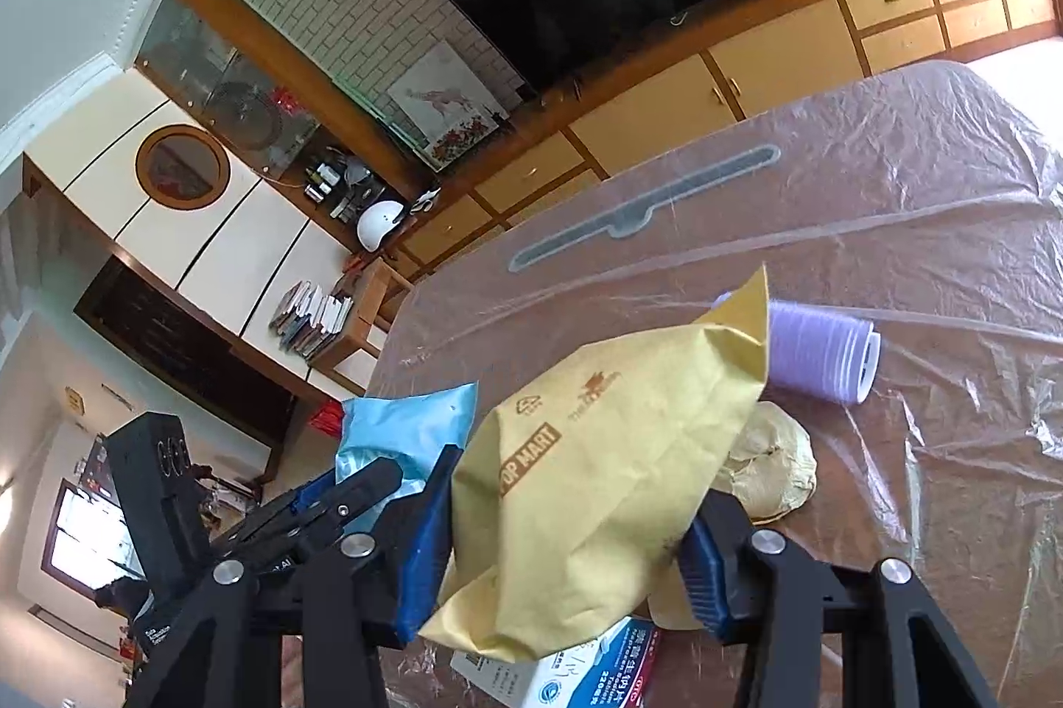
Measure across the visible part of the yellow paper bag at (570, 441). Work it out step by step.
Physical size ≈ 4.4 cm
Opposite edges: (501, 402), (696, 512)
Size in pixels = √((696 - 501)² + (512 - 402)²) = 224 px
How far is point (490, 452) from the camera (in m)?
0.09
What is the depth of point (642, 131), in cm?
150.5
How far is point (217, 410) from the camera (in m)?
2.62
